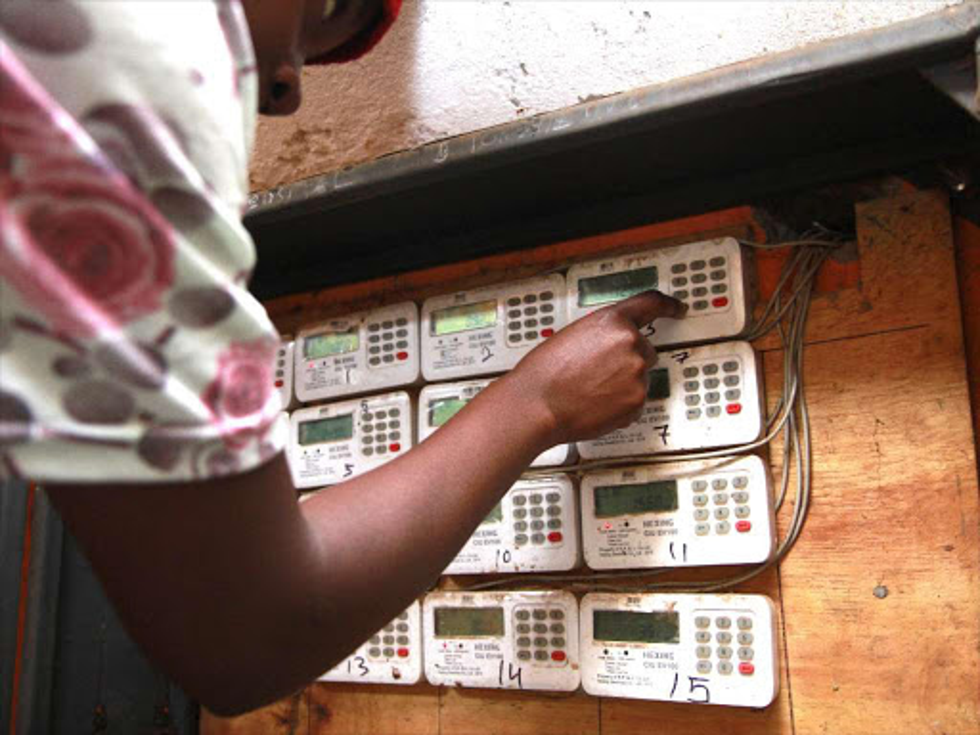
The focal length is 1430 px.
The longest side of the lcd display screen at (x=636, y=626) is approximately 6 cm.
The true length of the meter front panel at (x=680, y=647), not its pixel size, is 14 cm.
